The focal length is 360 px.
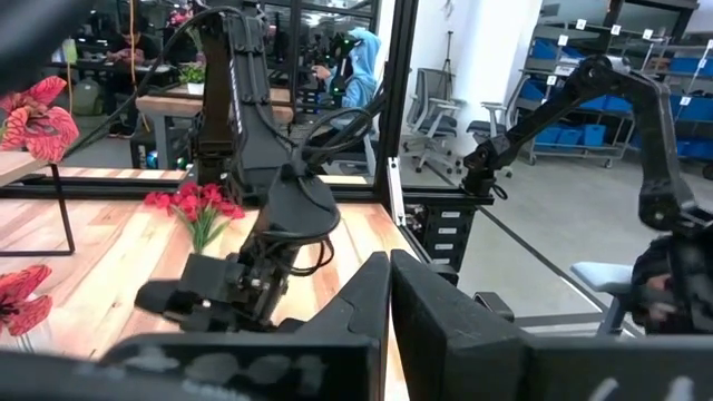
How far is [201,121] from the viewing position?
654mm

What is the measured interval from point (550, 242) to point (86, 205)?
288.3 cm

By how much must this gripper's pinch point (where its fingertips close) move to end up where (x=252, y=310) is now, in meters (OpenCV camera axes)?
(-0.106, 0.077, 0.216)

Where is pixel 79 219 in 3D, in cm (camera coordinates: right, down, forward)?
(-47.2, 2.7, 60.3)

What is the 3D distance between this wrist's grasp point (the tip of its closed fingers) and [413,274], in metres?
0.024

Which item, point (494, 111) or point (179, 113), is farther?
point (494, 111)

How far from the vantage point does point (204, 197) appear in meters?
0.675

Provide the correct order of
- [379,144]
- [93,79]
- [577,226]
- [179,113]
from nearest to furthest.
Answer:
[379,144] < [179,113] < [577,226] < [93,79]

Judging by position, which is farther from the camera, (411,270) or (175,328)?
(175,328)

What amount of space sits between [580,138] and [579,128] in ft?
0.488

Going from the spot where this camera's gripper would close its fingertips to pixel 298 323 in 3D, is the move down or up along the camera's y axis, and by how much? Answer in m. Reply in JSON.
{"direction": "down", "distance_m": 0.089}

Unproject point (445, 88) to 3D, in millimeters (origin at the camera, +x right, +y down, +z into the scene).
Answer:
(1036, -1386, 4322)

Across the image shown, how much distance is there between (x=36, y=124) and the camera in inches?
4.72

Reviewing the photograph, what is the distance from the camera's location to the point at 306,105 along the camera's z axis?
2247mm

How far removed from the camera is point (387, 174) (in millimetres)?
775

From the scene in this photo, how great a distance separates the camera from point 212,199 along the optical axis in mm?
676

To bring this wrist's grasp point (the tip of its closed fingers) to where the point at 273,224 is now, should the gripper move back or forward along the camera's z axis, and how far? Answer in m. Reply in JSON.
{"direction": "forward", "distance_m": 0.186}

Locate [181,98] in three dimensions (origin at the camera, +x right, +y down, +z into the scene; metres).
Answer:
(-0.929, -0.551, 1.873)

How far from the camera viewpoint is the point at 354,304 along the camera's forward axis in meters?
0.070

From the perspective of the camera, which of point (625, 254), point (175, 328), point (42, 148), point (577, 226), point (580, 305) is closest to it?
point (42, 148)

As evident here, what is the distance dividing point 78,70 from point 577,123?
5975 millimetres

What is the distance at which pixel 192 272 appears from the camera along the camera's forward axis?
0.301 m

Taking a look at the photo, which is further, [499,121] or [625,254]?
[499,121]

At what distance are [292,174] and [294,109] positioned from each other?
1.813 metres

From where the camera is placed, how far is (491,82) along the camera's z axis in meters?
4.028

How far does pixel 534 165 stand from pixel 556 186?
847mm

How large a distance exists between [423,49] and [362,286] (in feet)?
15.822
